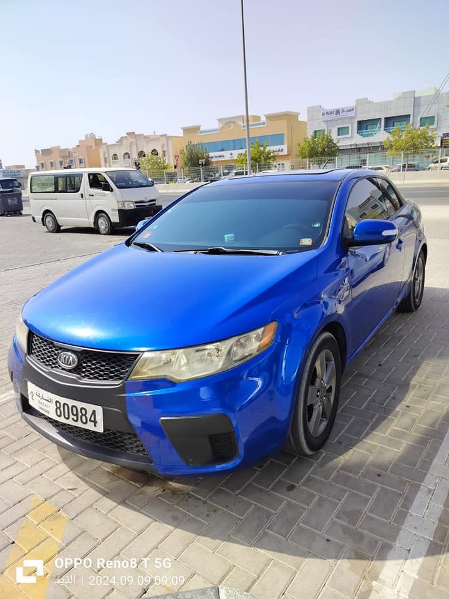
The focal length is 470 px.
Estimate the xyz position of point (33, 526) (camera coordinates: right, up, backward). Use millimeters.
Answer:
(-951, -1134, -2330)

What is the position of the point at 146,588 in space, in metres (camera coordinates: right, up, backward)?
(-0.33, -1.21, -1.96)

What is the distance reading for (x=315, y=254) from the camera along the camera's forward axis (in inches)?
110

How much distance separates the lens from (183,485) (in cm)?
258

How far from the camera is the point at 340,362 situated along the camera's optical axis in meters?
2.94

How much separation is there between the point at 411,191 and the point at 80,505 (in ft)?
82.0

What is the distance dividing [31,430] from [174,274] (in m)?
1.56

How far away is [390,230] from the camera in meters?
3.19

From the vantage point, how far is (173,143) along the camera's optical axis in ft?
247

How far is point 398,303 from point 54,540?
3.55 meters

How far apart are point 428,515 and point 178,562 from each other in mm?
1220

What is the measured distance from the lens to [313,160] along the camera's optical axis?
130 ft

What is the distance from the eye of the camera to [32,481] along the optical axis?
2680 mm

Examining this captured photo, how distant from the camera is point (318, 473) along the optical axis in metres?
2.61

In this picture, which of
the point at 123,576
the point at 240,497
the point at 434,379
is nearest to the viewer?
the point at 123,576

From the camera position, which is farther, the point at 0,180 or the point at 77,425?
the point at 0,180

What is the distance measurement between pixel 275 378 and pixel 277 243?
3.67ft

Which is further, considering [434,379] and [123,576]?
[434,379]

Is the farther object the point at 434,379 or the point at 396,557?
the point at 434,379

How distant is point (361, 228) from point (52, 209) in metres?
13.6

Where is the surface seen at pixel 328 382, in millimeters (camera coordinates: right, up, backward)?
(623, -496, -2803)

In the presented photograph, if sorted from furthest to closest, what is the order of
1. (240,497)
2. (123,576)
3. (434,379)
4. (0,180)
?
(0,180)
(434,379)
(240,497)
(123,576)

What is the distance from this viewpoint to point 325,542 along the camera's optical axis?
2131 millimetres
